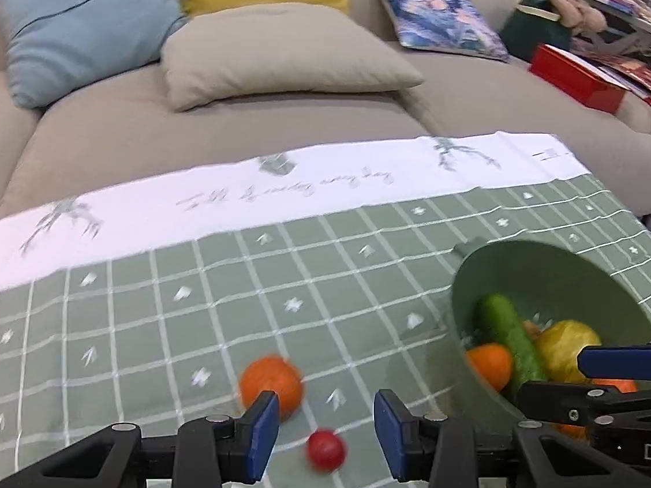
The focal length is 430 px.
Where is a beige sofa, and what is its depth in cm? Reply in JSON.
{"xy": [231, 142], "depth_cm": 59.1}
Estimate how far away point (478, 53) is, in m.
0.978
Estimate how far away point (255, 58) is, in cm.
64.3
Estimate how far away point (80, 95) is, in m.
0.730
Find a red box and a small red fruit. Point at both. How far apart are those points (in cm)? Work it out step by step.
Red box: at (577, 77), depth ~ 88.1 cm
Small red fruit: at (326, 450), depth ~ 27.7 cm
Gap across the image ~ 94.7 cm
Depth gap = 88.1 - 27.7 = 60.4 cm
Straight-line distance = sqrt(gap across the image**2 + depth gap**2) = sqrt(94.7**2 + 60.4**2) = 112.3 cm
